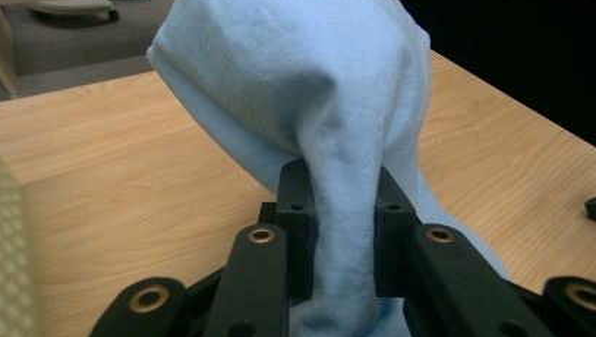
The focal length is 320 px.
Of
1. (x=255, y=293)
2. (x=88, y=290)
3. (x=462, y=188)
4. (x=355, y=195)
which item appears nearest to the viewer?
(x=255, y=293)

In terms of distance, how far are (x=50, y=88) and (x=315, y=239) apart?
1.606 meters

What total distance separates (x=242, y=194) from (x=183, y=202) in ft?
0.167

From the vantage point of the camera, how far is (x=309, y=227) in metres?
0.078

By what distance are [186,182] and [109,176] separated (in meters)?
0.069

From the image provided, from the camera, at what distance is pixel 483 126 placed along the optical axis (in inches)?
15.93

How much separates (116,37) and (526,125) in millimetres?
1812

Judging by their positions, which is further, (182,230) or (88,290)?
(182,230)

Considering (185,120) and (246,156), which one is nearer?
(246,156)

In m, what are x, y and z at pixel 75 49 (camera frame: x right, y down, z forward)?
(-1.053, -0.565, 1.487)

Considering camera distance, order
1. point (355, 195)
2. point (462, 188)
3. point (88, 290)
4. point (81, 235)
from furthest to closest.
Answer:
point (462, 188)
point (81, 235)
point (88, 290)
point (355, 195)

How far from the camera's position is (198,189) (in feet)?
0.943

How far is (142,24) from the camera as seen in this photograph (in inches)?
68.01

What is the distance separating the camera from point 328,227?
0.082 m

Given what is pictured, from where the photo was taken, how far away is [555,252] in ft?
0.937

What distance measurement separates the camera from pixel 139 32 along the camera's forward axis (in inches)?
65.40

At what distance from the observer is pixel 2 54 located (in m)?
1.243

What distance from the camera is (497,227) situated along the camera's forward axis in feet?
0.976

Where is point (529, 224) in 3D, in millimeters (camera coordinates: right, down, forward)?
(222, 54, 304)

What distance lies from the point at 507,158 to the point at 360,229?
0.365m

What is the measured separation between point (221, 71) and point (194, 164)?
0.228 meters

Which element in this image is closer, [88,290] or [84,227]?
[88,290]

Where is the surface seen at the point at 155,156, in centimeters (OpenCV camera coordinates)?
(-13.9, -1.2, 30.9)
